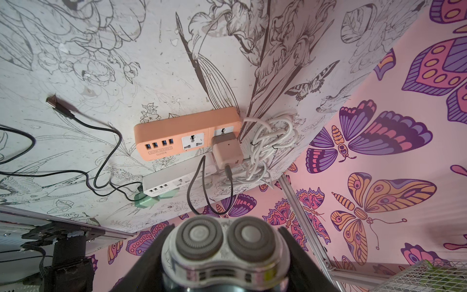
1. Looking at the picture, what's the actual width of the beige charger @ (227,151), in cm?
approx. 4.4 centimetres
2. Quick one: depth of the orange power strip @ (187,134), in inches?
approx. 9.3 inches
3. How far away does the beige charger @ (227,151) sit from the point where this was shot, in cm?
approx. 25.5 centimetres
